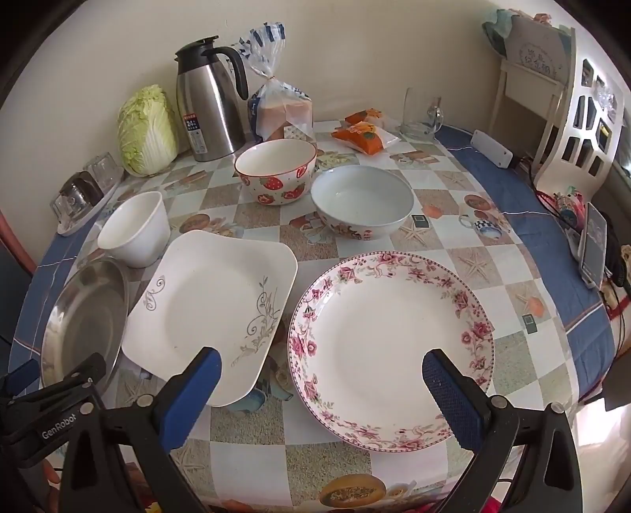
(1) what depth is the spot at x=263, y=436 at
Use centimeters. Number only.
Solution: 16.4
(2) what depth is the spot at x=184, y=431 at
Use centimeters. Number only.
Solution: 6.3
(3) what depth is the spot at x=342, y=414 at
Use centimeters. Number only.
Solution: 16.5
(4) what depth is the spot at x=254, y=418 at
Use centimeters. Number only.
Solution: 17.3
